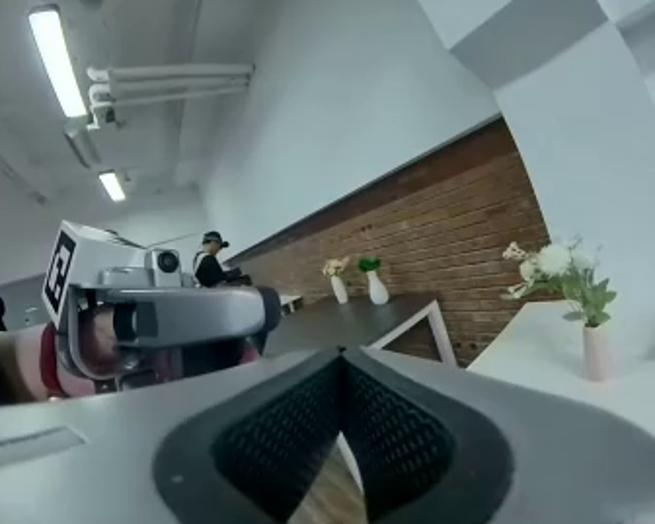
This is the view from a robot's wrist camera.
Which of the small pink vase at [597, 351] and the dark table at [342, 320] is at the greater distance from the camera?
It would be the dark table.

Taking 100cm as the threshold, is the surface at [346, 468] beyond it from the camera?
Yep.

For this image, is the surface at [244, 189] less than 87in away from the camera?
Nope.

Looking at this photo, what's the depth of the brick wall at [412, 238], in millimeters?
1523mm, roughly.

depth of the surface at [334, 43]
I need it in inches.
Estimated at 49.3in.

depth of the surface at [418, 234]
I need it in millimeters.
Maybe 1477mm.

